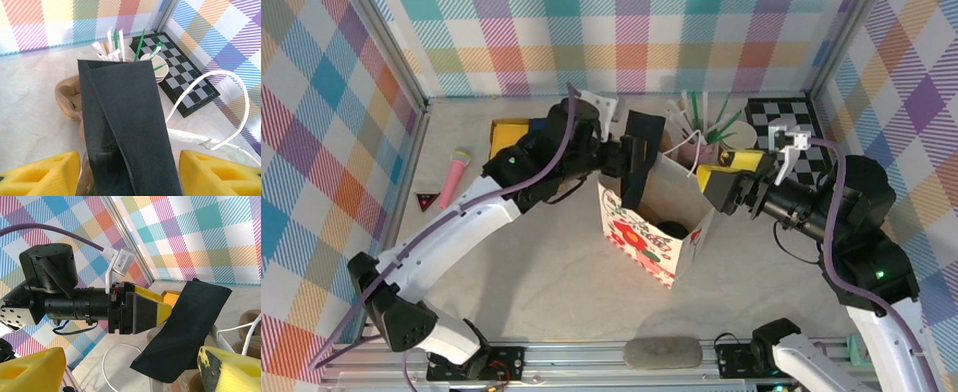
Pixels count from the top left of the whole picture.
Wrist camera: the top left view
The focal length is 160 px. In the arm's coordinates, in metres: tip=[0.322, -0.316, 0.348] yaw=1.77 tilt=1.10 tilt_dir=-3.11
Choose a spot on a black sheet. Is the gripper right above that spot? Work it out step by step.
Black sheet: pixel (122, 114)
Where the gripper would land: (122, 165)
Gap right in the image ≈ -0.004 m
Gap up in the image ≈ 0.031 m
Image right, in the arm's axes = (cos(yaw), sin(yaw)) = (cos(1.77), sin(1.77)) = (-0.198, 0.980)
Image up, in the arm's axes = (-sin(yaw), cos(yaw)) = (-0.980, -0.198)
Move = gap right × image right + gap up × image up = -0.004 × (-0.198, 0.980) + 0.031 × (-0.980, -0.198) = (-0.030, -0.010) m
Goal = tip + move = (0.322, -0.316) + (-0.030, -0.010) = (0.292, -0.326) m
Length of the move = √((-0.030)² + (-0.010)²) = 0.032 m
Lined up (within 0.02 m)? 0.032 ≥ 0.02, so no
